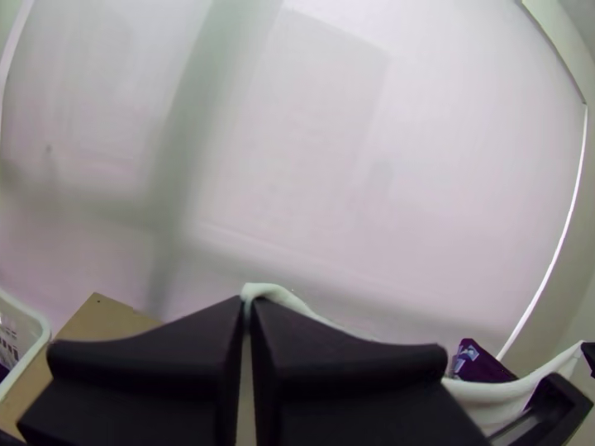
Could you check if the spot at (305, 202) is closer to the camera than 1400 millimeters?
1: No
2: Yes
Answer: 2
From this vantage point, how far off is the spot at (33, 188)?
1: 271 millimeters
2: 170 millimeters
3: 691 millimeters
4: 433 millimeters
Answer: 4
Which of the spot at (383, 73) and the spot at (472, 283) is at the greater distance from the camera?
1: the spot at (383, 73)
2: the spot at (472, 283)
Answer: 2
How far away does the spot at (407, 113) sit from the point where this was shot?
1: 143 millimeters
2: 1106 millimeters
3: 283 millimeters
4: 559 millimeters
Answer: 4
